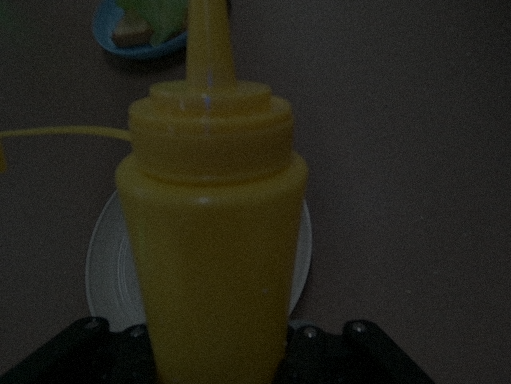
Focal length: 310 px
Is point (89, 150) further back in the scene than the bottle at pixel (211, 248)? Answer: Yes.
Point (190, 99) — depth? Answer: 6.3 cm.
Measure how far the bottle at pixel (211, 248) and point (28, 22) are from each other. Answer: 71.2 cm.
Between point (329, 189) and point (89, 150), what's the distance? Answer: 28.9 cm.
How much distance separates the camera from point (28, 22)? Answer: 55.6 cm.
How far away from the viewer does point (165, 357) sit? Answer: 8.4 cm.
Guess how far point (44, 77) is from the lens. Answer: 46.4 cm.
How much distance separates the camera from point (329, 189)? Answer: 27.2 cm.
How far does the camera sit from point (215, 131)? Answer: 6.1 cm.
